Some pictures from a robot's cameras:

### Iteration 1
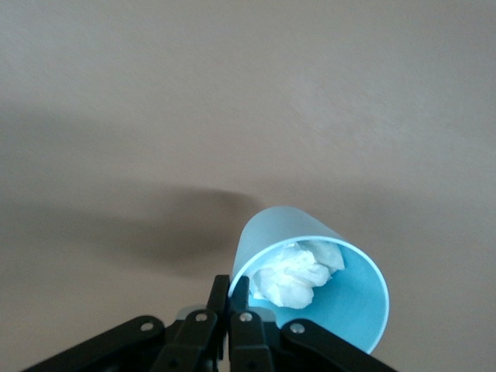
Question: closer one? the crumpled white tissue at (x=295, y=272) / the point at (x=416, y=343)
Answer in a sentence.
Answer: Between the crumpled white tissue at (x=295, y=272) and the point at (x=416, y=343), the one that comes first in depth is the crumpled white tissue at (x=295, y=272).


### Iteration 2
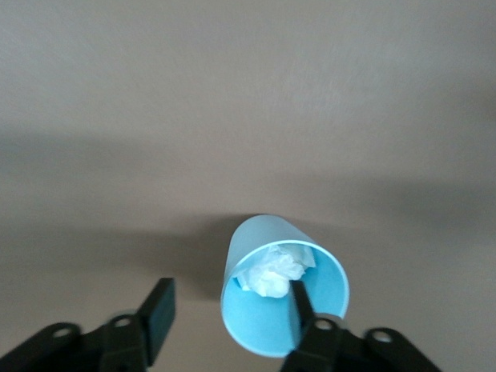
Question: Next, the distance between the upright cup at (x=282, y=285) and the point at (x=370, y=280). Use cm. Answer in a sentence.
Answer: The real-world distance between the upright cup at (x=282, y=285) and the point at (x=370, y=280) is approximately 10.2cm.

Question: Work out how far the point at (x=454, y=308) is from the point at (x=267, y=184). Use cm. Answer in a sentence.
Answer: As the crow flies, the point at (x=454, y=308) to the point at (x=267, y=184) is 21.7cm.


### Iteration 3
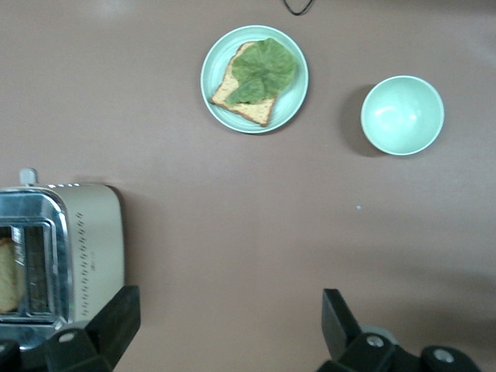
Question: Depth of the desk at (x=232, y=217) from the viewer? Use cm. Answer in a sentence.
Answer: The image puts the desk at (x=232, y=217) at a depth of 61.6cm.

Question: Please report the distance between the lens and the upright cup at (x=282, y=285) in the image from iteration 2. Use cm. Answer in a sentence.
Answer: The camera depth at the upright cup at (x=282, y=285) in the image from iteration 2 is 21.3cm.


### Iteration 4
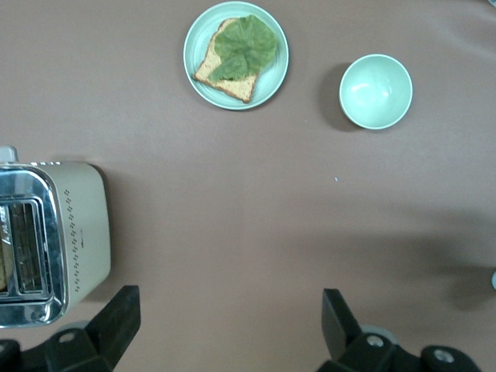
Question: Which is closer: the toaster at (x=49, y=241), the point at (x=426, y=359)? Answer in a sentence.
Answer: Comparing how far the toaster at (x=49, y=241) and the point at (x=426, y=359) are from the camera, the nearer is the point at (x=426, y=359).

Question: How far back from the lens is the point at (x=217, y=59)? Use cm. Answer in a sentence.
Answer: From the lens, the point at (x=217, y=59) is about 59.2cm away.

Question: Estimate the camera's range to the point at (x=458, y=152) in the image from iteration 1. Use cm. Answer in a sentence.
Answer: In camera coordinates, the point at (x=458, y=152) in the image from iteration 1 has a depth of 28.4cm.

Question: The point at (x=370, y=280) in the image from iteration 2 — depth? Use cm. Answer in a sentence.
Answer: From where the picture was taken, the point at (x=370, y=280) in the image from iteration 2 is about 27.1cm away.

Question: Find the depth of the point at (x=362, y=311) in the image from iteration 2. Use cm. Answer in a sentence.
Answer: The point at (x=362, y=311) in the image from iteration 2 has a depth from the camera of 27.6cm.

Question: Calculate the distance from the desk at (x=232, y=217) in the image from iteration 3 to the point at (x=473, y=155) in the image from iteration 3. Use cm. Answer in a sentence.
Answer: Going straight from the desk at (x=232, y=217) in the image from iteration 3 to the point at (x=473, y=155) in the image from iteration 3 covers 46.7cm.

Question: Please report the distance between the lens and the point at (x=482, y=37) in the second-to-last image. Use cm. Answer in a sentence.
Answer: Looking through the camera, the point at (x=482, y=37) in the second-to-last image is about 55.8cm away.

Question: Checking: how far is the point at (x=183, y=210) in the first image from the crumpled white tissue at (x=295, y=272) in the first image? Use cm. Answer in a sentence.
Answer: The real-world distance between the point at (x=183, y=210) in the first image and the crumpled white tissue at (x=295, y=272) in the first image is approximately 12.0cm.

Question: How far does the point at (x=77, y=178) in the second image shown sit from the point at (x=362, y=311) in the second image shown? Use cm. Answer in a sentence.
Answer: Between the point at (x=362, y=311) in the second image shown and the point at (x=77, y=178) in the second image shown, the distance is 26.2cm.

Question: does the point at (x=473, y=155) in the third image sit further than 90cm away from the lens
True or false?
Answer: false

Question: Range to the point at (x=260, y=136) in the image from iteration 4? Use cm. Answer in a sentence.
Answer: The point at (x=260, y=136) in the image from iteration 4 sits 62.8cm from the camera.

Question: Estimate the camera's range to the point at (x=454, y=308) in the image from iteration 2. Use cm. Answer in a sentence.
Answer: The camera's distance to the point at (x=454, y=308) in the image from iteration 2 comes out to 28.6cm.

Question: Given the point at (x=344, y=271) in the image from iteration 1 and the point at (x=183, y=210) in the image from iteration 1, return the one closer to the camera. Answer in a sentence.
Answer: In the depth comparison of the point at (x=344, y=271) in the image from iteration 1 and the point at (x=183, y=210) in the image from iteration 1, the closer one is the point at (x=344, y=271) in the image from iteration 1.

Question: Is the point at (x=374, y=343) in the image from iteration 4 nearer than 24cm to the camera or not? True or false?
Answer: true

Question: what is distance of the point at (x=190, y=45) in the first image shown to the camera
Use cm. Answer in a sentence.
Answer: The image puts the point at (x=190, y=45) in the first image shown at a depth of 23.7cm.

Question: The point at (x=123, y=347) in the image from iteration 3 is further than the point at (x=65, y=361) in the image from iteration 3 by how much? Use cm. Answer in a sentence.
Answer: The difference in camera distance, the point at (x=123, y=347) in the image from iteration 3 minus the point at (x=65, y=361) in the image from iteration 3, is 4.1cm.

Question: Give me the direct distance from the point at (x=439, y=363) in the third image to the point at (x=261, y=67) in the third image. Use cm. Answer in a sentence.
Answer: From the point at (x=439, y=363) in the third image to the point at (x=261, y=67) in the third image it is 55.4cm.

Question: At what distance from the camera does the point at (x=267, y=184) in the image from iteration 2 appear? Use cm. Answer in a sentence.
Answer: Looking through the camera, the point at (x=267, y=184) in the image from iteration 2 is about 24.3cm away.

